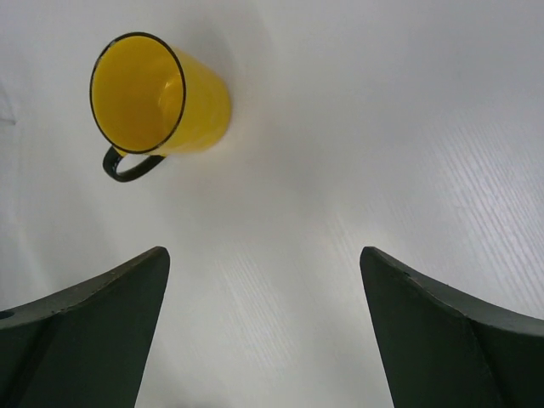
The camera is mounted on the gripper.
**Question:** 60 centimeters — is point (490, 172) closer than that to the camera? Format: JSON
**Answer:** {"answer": true}

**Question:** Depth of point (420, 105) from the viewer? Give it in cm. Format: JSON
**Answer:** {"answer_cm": 26.3}

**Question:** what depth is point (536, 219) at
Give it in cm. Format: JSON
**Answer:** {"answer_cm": 24.7}

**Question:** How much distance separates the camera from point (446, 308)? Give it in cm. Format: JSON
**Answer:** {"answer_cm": 8.1}

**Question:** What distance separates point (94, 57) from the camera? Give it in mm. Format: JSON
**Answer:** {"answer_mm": 356}

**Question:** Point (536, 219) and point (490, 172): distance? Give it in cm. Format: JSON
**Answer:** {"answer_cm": 4.8}

